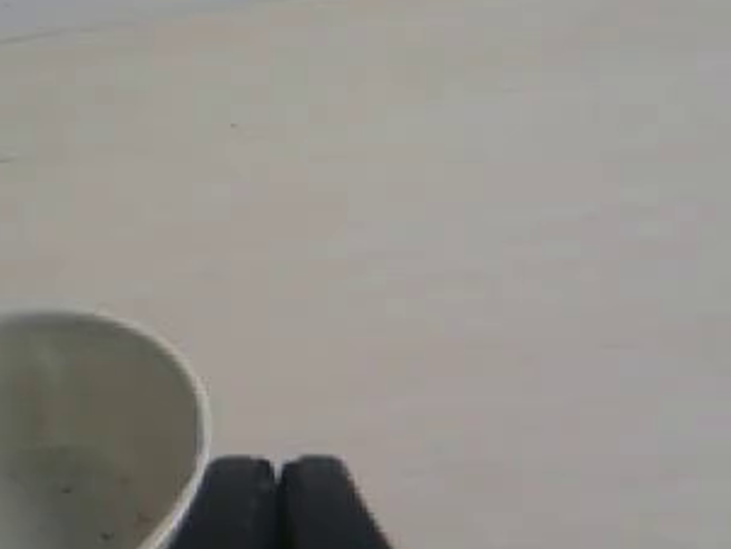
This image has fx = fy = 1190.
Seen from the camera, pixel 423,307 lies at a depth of 44.1cm.
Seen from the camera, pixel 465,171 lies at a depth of 51.7cm.
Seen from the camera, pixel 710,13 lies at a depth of 62.9cm.
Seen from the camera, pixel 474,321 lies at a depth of 43.1cm.
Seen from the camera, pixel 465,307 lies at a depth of 43.9cm.
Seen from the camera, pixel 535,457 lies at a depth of 37.5cm.
